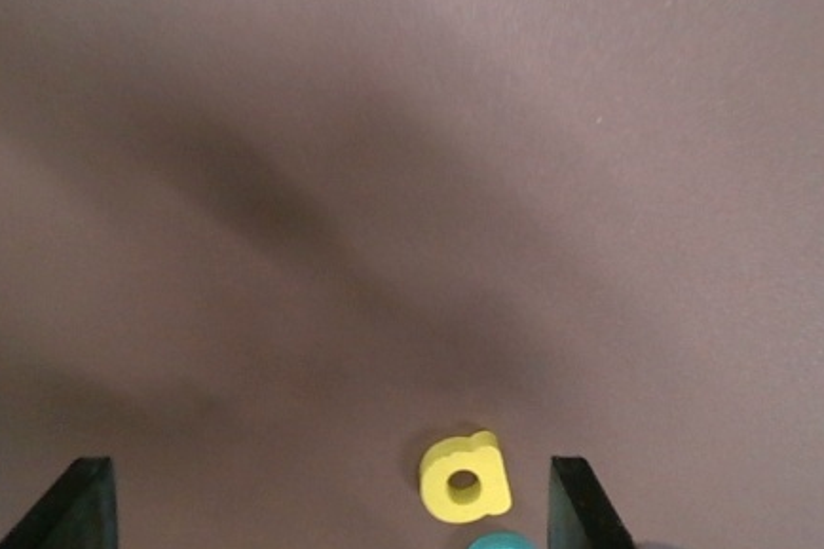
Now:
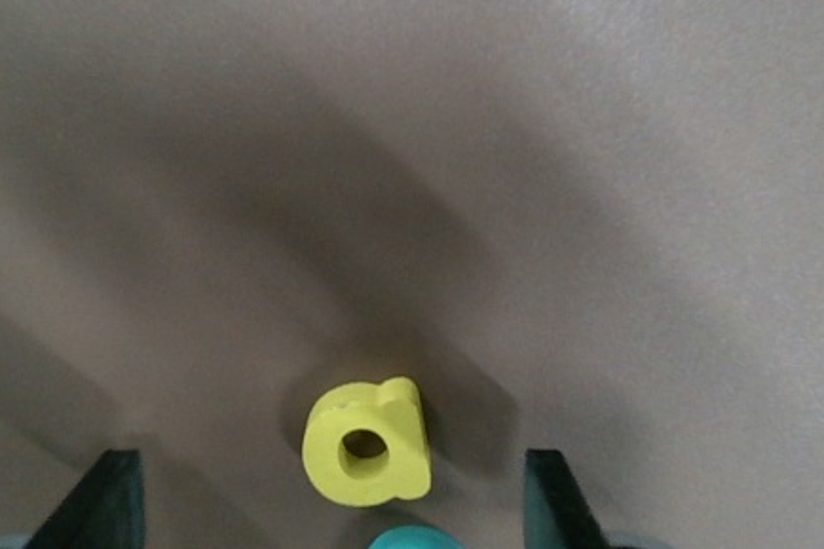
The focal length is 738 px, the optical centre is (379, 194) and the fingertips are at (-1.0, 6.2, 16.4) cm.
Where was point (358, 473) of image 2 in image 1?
[460, 500]
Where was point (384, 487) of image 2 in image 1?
[479, 507]
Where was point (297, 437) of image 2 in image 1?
[415, 481]
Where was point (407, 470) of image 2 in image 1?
[494, 494]
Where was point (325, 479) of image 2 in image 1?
[438, 507]
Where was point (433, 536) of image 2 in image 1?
[514, 539]
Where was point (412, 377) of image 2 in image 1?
[491, 427]
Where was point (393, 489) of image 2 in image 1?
[485, 508]
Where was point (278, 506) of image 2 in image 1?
[406, 527]
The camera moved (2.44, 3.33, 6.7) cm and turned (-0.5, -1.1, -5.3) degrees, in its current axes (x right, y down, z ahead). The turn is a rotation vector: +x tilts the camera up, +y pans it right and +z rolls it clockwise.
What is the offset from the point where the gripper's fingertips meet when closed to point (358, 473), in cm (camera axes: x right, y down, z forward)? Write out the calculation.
Same point in image 1: (460, 500)
Lens distortion: small
With the camera's turn undone = (460, 500) rotated by (0.5, 1.1, 5.3) degrees = (446, 500)
Shift in x = 446 - 358 = 88 px
Pixels from centre = 446 - 379 = 67 px
Depth = (focal length * move right - pixels from centre * move ahead) / shift = (738 * 2.44 - 67 * 6.7) / 88 = (1800.72 - 448.9) / 88 = 1351.82 / 88 = 15.4 cm
Right of the camera = (x - centre x) * depth / focal length = (358 - 379) * 15.4 / 738 = -0.4 cm
Down from the camera = (y - centre y) * depth / focal length = (473 - 194) * 15.4 / 738 = 5.8 cm
From the fingertips = (right, down, depth) - fingertips = (-0.4, 5.8, 15.4) - (-1.0, 6.2, 16.4) = (0.6, -0.4, -1.0) cm
Would closing now pinch that exact spot? yes
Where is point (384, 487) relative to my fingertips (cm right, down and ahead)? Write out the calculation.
Same point in image 1: (479, 507)
Lens distortion: small
With the camera's turn undone = (479, 507) rotated by (0.5, 1.1, 5.3) degrees = (464, 509)
Shift in x = 464 - 384 = 80 px
Pixels from centre = 464 - 379 = 85 px
Depth = (focal length * move right - pixels from centre * move ahead) / shift = (738 * 2.44 - 85 * 6.7) / 80 = (1800.72 - 569.5) / 80 = 1231.22 / 80 = 15.4 cm
Right of the camera = (x - centre x) * depth / focal length = (384 - 379) * 15.4 / 738 = 0.1 cm
Down from the camera = (y - centre y) * depth / focal length = (487 - 194) * 15.4 / 738 = 6.1 cm
From the fingertips = (right, down, depth) - fingertips = (0.1, 6.1, 15.4) - (-1.0, 6.2, 16.4) = (1.1, -0.1, -1.0) cm
Would closing now pinch that exact spot? yes
